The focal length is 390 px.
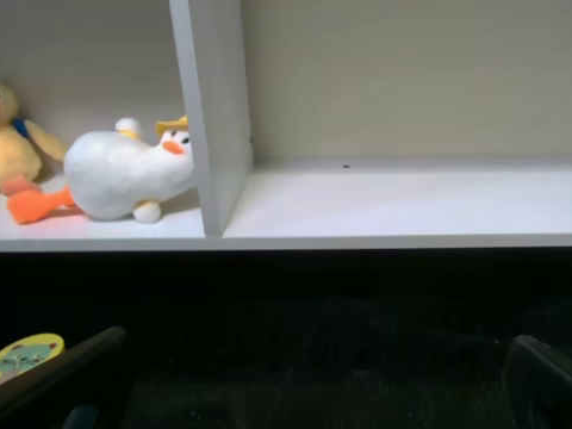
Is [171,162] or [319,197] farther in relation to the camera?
[319,197]

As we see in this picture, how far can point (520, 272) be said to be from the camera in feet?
1.228

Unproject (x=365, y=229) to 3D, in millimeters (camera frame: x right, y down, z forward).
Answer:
(68, 13, 331)

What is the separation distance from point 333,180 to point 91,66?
27.9 cm

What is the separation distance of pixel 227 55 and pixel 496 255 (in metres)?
0.327

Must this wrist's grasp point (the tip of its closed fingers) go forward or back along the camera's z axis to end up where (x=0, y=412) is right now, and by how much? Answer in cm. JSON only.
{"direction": "back", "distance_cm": 3.4}

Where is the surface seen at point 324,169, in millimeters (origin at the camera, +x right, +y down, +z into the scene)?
(46, -51, 450)

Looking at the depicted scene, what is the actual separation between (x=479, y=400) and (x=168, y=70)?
1.354ft

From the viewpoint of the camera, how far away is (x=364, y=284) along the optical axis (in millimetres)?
380

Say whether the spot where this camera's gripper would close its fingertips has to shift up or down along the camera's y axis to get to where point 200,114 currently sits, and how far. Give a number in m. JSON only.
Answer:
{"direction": "up", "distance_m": 0.106}

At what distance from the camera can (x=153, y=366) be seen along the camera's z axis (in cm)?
31.7

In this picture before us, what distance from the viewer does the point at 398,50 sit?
0.414 meters

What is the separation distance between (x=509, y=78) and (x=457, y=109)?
6.4 centimetres

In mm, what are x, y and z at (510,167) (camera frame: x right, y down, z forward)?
(259, -54, 429)

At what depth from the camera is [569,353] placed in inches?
11.20

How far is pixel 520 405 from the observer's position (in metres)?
0.085

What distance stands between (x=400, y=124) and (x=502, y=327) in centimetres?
24.6

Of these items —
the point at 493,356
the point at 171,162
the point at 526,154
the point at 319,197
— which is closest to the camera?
the point at 493,356

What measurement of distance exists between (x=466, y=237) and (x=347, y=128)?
20.1 centimetres

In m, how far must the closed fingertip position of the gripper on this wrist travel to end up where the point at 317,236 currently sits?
0.230

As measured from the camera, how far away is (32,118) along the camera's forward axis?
45.2 centimetres

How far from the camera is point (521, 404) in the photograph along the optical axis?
84 mm

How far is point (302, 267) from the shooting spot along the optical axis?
405 millimetres

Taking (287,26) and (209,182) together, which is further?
(287,26)

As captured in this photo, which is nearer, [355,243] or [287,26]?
[355,243]

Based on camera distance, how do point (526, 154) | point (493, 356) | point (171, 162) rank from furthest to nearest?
point (526, 154) > point (171, 162) > point (493, 356)

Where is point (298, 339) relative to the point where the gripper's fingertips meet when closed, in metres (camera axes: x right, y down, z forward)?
(0.002, 0.073, 0.229)
